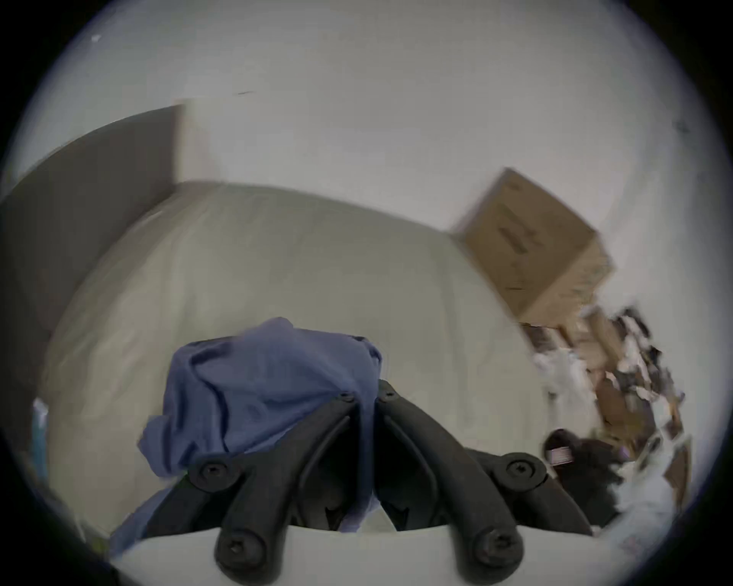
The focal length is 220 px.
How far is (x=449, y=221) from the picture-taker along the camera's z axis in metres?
1.064

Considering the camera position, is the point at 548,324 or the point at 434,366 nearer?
the point at 434,366

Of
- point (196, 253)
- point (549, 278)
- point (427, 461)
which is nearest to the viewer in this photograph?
point (427, 461)

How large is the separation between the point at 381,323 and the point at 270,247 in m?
0.367

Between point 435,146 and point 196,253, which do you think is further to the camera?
point 435,146

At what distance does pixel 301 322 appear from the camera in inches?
17.04

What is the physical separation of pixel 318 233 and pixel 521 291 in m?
0.807

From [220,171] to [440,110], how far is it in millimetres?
957

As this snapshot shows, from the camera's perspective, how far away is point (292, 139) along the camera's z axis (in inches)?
26.84

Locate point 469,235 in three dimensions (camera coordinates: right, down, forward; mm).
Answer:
(554, -320, 1070)

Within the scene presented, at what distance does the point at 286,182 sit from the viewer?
2.660 feet

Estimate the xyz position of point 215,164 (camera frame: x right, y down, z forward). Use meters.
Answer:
(-0.641, -0.550, 0.668)

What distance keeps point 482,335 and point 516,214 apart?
1.949 feet

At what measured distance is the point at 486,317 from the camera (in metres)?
0.695

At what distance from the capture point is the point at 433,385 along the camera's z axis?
43.5 cm

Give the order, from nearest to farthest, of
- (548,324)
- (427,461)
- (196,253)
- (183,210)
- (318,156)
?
1. (427,461)
2. (196,253)
3. (183,210)
4. (318,156)
5. (548,324)

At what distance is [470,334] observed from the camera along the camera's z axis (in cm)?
59.5

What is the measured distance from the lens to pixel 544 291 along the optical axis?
0.646m

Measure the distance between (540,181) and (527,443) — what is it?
4.249ft

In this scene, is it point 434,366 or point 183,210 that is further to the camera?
point 183,210

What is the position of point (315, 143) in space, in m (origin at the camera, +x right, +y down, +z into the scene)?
(-0.201, -0.597, 0.711)

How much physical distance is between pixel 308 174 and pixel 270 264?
1.695 ft

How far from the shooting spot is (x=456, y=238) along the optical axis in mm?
1131
